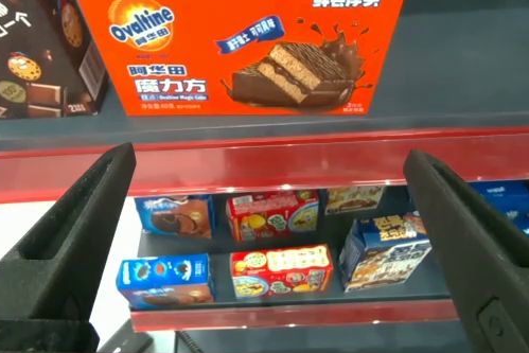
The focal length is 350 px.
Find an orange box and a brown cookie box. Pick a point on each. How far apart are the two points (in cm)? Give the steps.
Orange box: pixel (252, 48), depth: about 19.3 cm
Brown cookie box: pixel (0, 32), depth: about 19.2 cm
Difference in the image plane: about 14.3 cm
Depth difference = 19.3 - 19.2 = 0.1 cm
Distance = sqrt(difference in the image plane^2 + depth difference^2) = sqrt(14.3^2 + 0.1^2) = 14.3 cm
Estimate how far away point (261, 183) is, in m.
0.24
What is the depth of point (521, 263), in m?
0.08
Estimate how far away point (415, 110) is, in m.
0.22
